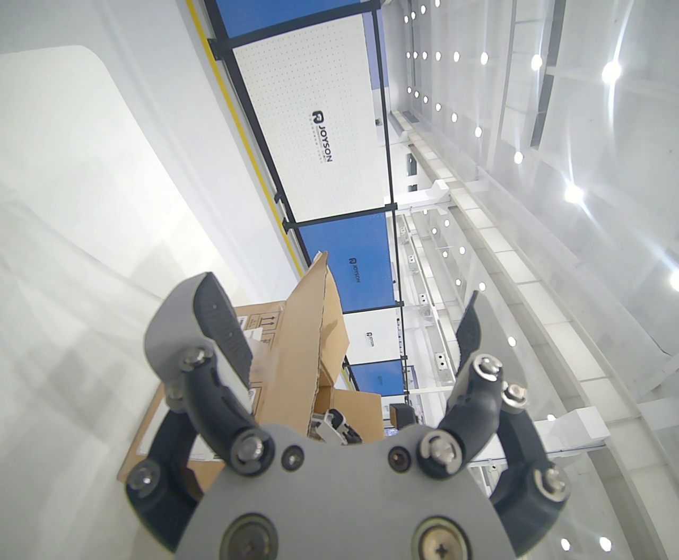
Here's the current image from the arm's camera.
Query: How far does the surface at [550, 46] lie from the point of view of this shot?
Result: About 144.2 inches
Query: What distance is the surface at [549, 228] from the camera at?
Result: About 189.5 inches
Query: i need the depth for the surface at [145, 21]
Result: About 43.0 inches
Query: What's the distance to the surface at [127, 409] from the camera position?
Result: About 11.2 inches
Query: How far is the surface at [151, 408] from the surface at [549, 228]?
Result: About 248.1 inches
Query: Tell me the distance from the viewpoint to the surface at [151, 408].
Result: About 12.1 inches
Query: How far is the surface at [124, 315] to the surface at [127, 409]?
Result: About 4.4 inches
